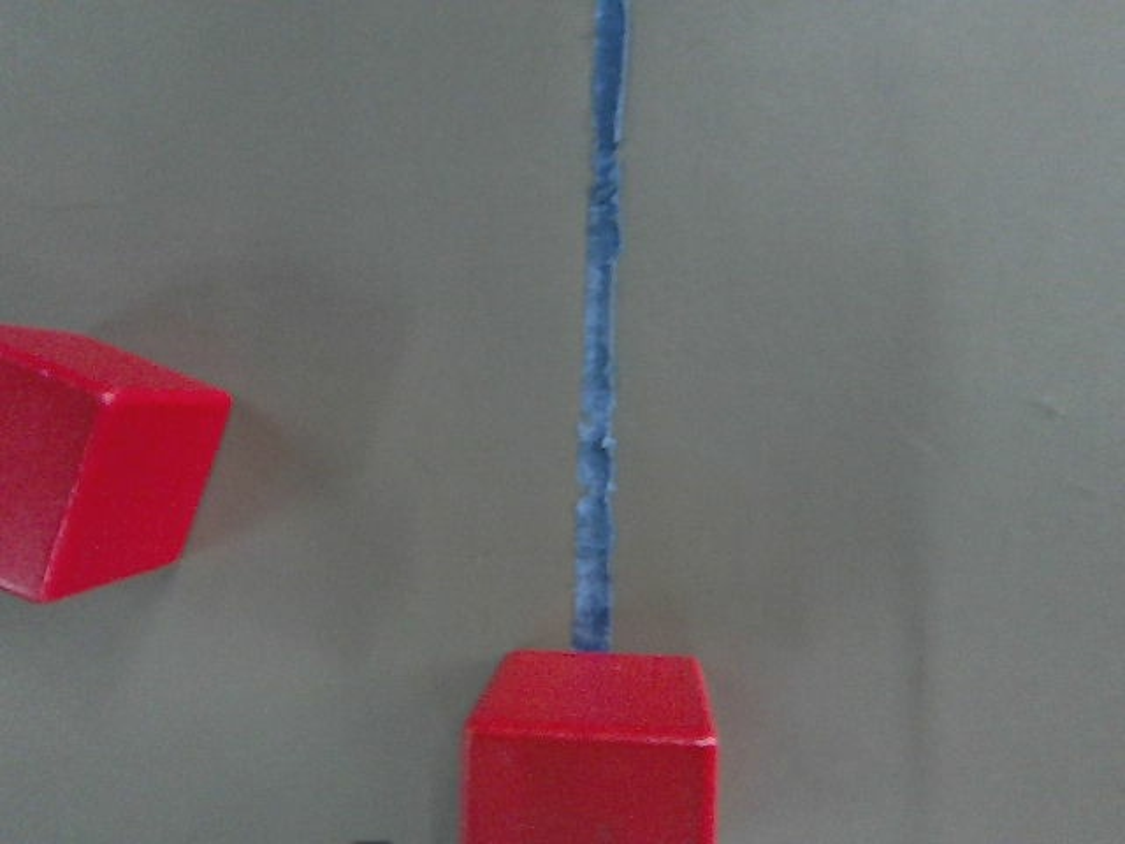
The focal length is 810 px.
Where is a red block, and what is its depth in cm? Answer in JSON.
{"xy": [591, 748], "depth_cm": 15.7}
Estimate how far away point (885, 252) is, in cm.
19.8
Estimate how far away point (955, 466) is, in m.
0.197
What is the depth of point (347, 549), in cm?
21.4
